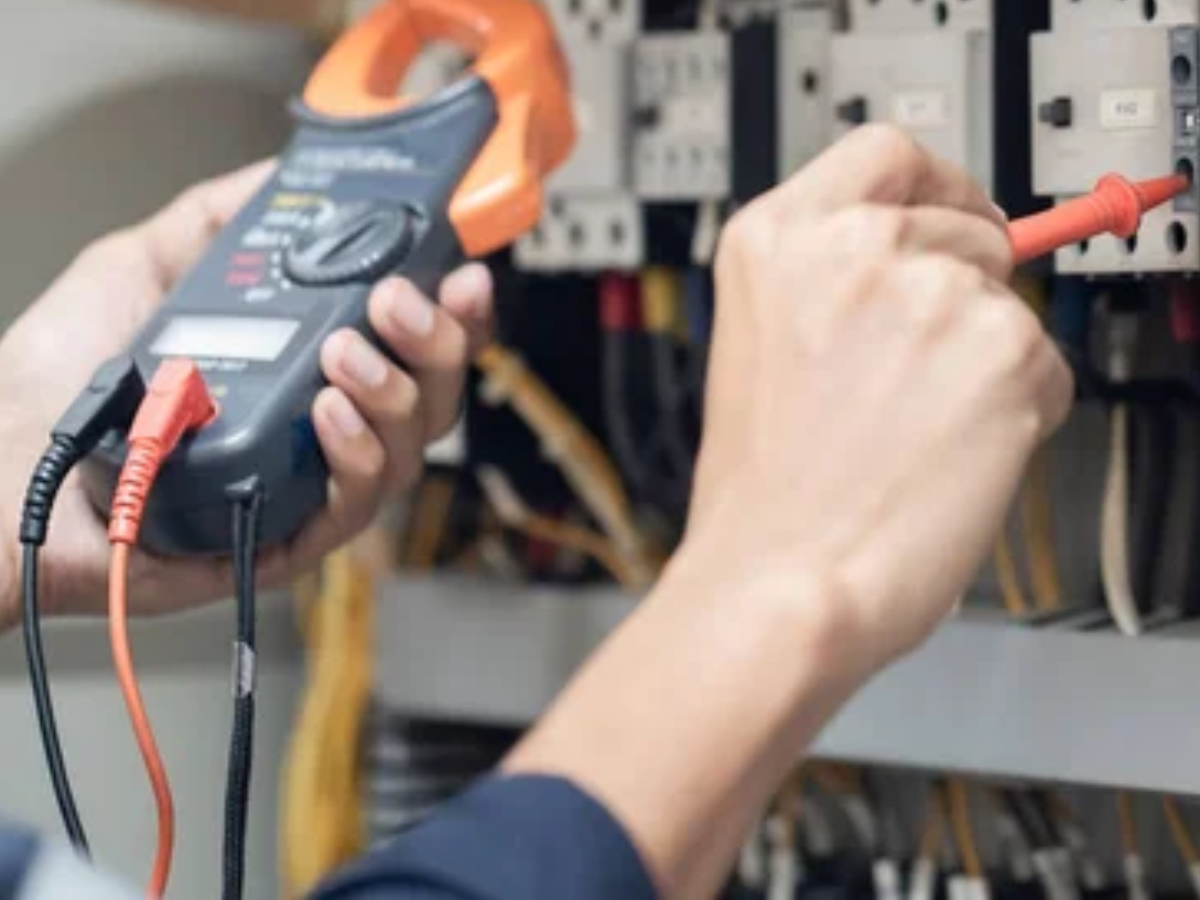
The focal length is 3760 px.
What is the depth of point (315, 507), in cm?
115.8
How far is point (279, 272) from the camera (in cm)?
117.9
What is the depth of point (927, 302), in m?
0.985
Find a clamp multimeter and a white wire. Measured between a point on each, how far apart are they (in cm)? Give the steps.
Clamp multimeter: at (352, 239), depth ≈ 118.1 cm
White wire: at (1119, 527), depth ≈ 125.0 cm
Gap in the image plane ≈ 26.5 cm
Depth gap = 125.0 - 118.1 = 6.9 cm
Distance = √(gap in the image plane² + depth gap²) = √(26.5² + 6.9²) = 27.4 cm
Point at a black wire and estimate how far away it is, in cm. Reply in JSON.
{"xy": [47, 706], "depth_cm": 111.2}
